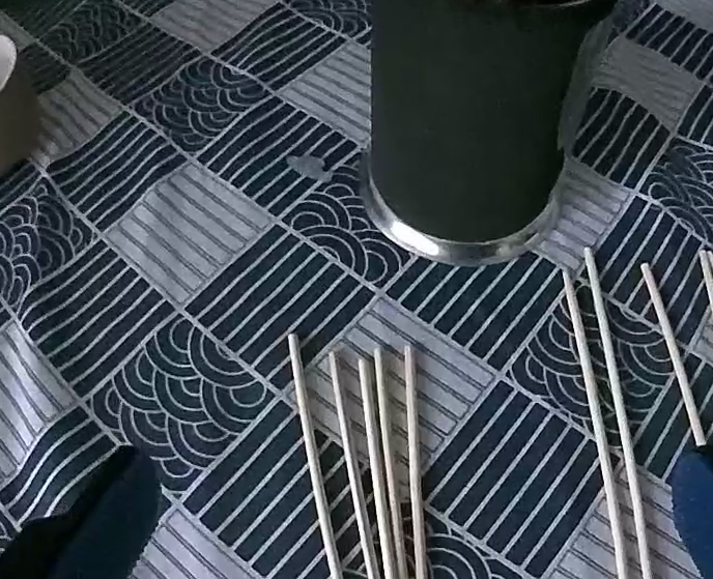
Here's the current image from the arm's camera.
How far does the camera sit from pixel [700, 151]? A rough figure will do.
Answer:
That's 38cm.
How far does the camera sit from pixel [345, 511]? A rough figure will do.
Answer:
That's 28cm.
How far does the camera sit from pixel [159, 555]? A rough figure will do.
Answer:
That's 27cm.
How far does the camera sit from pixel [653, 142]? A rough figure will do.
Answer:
That's 38cm.
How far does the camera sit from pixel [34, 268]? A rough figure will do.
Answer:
That's 35cm.
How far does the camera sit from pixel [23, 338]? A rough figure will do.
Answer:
That's 32cm.
